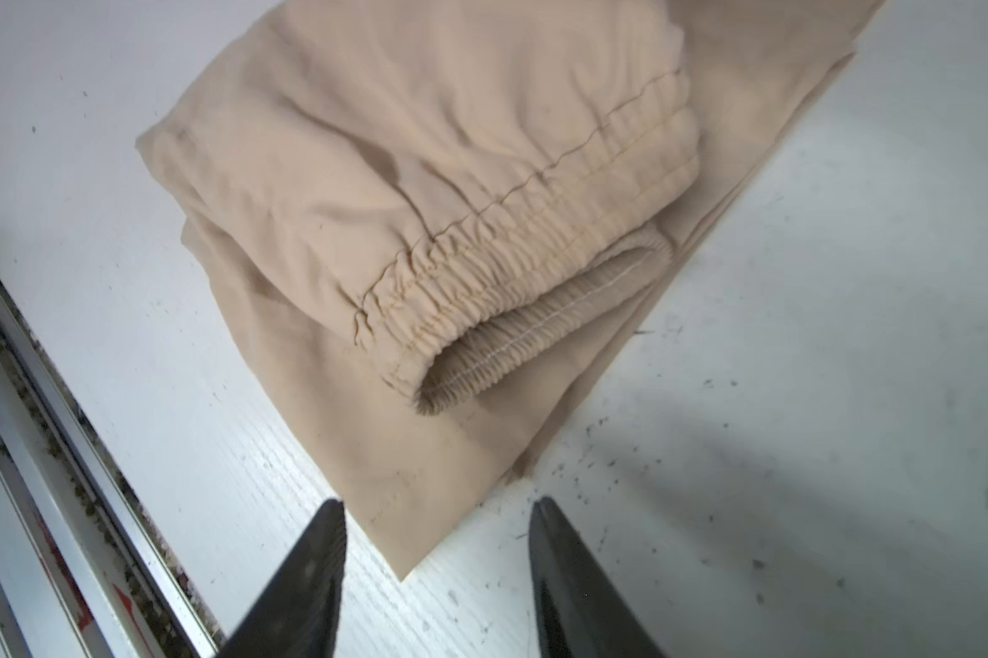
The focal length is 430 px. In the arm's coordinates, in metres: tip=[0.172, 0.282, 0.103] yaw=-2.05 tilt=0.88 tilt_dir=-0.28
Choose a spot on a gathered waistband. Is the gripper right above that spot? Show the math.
Gathered waistband: at (522, 269)
Spot straight below the gripper: (482, 491)
Gap right in the picture: about 0.023 m
Gap up in the picture: about 0.073 m
Picture right, in the arm's axes = (cos(yaw), sin(yaw)) = (cos(-2.05), sin(-2.05)) = (-0.461, -0.887)
Picture up, in the arm's axes = (-sin(yaw), cos(yaw)) = (0.887, -0.461)
Move = gap right * picture right + gap up * picture up = 0.023 * (-0.461, -0.887) + 0.073 * (0.887, -0.461) = (0.054, -0.054) m
Goal = tip + move = (0.172, 0.282) + (0.054, -0.054) = (0.226, 0.228) m
Distance to move = sqrt(0.054^2 + (-0.054)^2) = 0.076 m
Lined up (within 0.02 m)? 0.076 >= 0.02, so no
